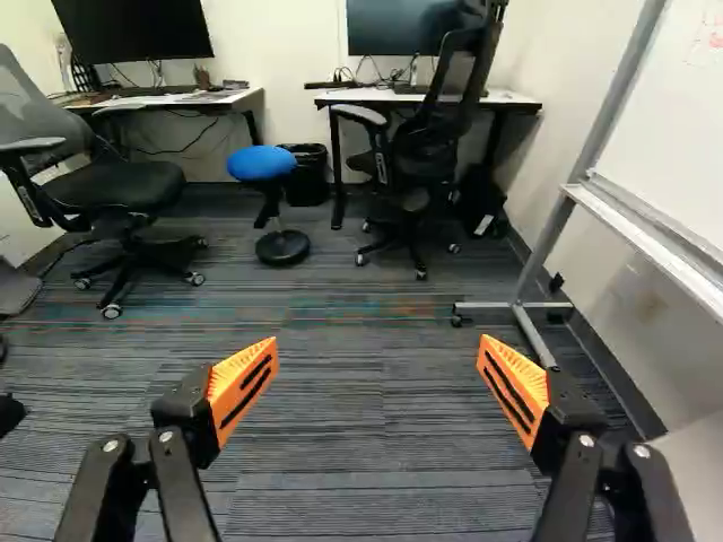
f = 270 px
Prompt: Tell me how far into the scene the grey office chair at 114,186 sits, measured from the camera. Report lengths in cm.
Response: That's 109.1 cm.

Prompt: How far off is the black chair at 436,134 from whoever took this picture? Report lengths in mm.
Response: Around 1095 mm.

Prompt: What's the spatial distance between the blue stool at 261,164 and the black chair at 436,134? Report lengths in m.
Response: Around 0.776 m, point to point.

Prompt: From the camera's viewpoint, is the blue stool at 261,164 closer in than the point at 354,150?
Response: Yes.

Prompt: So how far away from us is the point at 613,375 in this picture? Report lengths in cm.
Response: 101.1 cm, roughly.

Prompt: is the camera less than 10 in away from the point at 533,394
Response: Yes.

